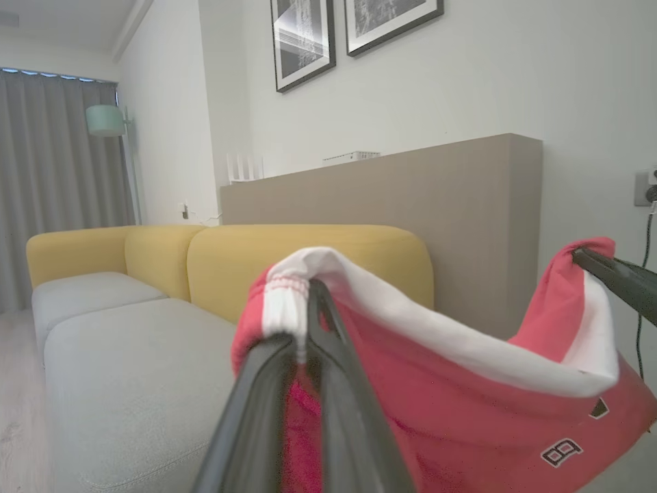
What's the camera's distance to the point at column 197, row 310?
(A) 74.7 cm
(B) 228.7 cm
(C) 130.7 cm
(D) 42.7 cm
C
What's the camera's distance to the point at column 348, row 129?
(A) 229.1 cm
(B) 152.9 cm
B
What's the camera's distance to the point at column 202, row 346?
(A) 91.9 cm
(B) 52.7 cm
A
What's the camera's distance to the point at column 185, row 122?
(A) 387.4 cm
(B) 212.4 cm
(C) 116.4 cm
B
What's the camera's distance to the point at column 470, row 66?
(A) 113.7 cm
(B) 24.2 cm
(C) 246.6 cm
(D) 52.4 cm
A
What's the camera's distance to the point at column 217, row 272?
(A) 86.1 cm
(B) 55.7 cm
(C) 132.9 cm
C
